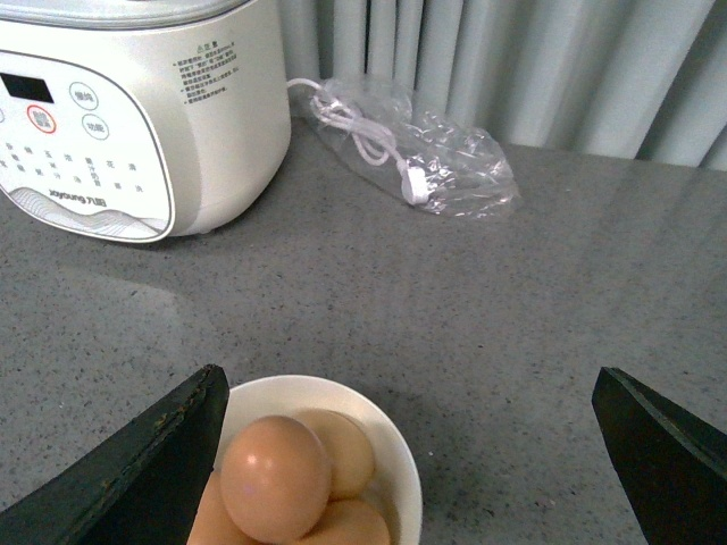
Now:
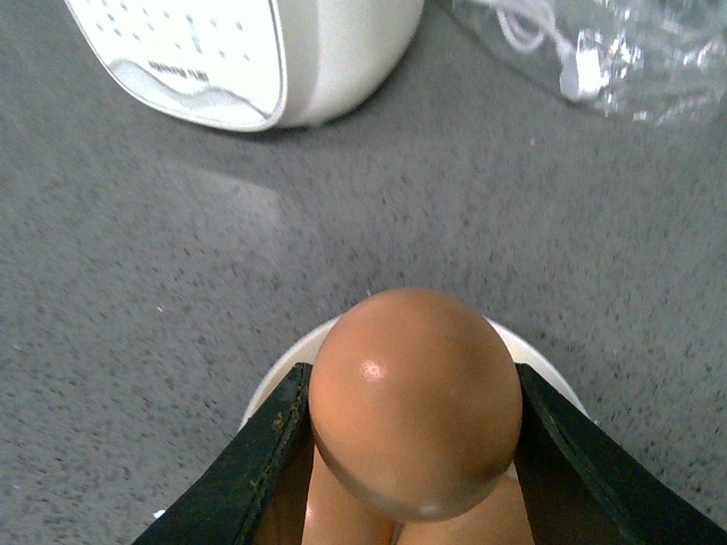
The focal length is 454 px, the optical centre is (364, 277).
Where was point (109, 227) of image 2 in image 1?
[8, 336]
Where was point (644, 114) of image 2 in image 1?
[462, 212]
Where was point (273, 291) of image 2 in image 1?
[168, 379]
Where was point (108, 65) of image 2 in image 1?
[9, 191]
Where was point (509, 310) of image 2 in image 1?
[364, 374]
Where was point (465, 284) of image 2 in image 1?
[329, 357]
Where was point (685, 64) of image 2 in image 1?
[484, 177]
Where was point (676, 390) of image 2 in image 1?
[486, 420]
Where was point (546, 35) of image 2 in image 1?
[390, 155]
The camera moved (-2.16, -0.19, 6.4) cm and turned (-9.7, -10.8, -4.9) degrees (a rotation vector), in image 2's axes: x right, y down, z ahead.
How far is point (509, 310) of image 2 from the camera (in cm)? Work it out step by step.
Match in image 1: (364, 374)
Lens distortion: small
Without the rotation = (364, 374) rotated by (9.7, 10.8, 4.9) degrees = (445, 300)
Parallax in x = 445 − 509 = -64 px
Pixels from centre = 445 − 364 = 81 px
Depth = (focal length × move right − pixels from centre × move ahead) ÷ parallax = (454 × (-2.16) − 81 × 6.4) ÷ (-64) = (-980.64 − 518.4) ÷ (-64) = -1499.04 ÷ (-64) = 23.4 cm
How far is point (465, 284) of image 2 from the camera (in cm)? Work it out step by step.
Match in image 1: (329, 357)
Lens distortion: small
Without the rotation = (329, 357) rotated by (9.7, 10.8, 4.9) degrees = (411, 280)
Parallax in x = 411 − 465 = -54 px
Pixels from centre = 411 − 364 = 47 px
Depth = (focal length × move right − pixels from centre × move ahead) ÷ parallax = (454 × (-2.16) − 47 × 6.4) ÷ (-54) = (-980.64 − 300.8) ÷ (-54) = -1281.44 ÷ (-54) = 23.7 cm
